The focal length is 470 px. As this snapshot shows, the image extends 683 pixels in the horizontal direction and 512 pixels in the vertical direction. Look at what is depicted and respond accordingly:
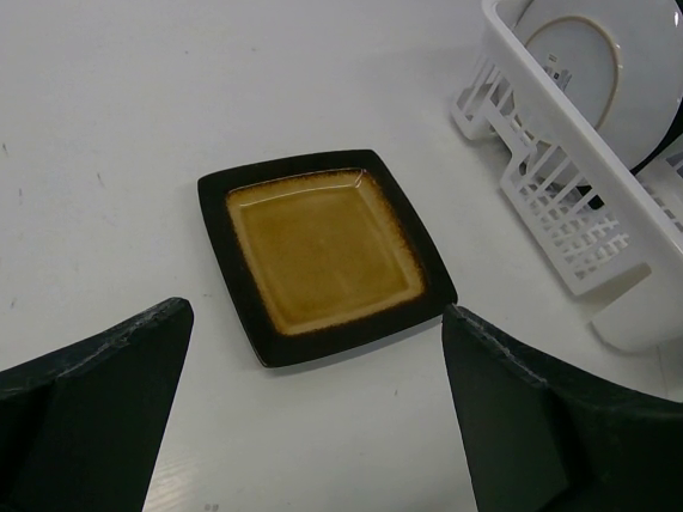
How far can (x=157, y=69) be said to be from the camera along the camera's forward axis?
0.51 metres

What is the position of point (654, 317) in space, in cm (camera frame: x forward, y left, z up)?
(40.4, -26.9, -5.3)

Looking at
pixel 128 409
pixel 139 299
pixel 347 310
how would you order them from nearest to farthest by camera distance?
pixel 128 409, pixel 139 299, pixel 347 310

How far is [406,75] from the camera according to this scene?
2.053ft

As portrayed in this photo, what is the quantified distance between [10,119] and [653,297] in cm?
59.6

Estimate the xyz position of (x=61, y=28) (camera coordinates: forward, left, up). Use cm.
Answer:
(50.8, 30.8, 25.1)

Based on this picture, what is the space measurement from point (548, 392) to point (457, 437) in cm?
33.7

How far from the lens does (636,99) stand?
17.09 inches

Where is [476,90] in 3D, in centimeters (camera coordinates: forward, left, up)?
(53.1, -15.2, 18.6)

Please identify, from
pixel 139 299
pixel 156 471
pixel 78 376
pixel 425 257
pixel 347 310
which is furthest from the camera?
pixel 425 257

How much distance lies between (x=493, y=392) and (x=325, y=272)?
329mm

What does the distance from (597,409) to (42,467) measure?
0.09 metres

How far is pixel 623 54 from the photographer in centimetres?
43.1

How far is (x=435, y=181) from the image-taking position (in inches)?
21.05

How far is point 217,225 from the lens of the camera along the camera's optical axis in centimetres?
40.3

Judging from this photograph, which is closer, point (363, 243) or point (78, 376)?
point (78, 376)

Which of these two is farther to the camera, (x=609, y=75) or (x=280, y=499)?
(x=609, y=75)

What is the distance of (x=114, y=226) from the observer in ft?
1.32

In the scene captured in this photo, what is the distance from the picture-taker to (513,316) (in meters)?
0.46

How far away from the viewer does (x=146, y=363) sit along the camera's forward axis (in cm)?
11.5

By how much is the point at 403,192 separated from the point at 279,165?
12.7 centimetres

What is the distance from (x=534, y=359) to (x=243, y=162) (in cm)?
42.1

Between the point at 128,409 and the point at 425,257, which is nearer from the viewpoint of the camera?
the point at 128,409
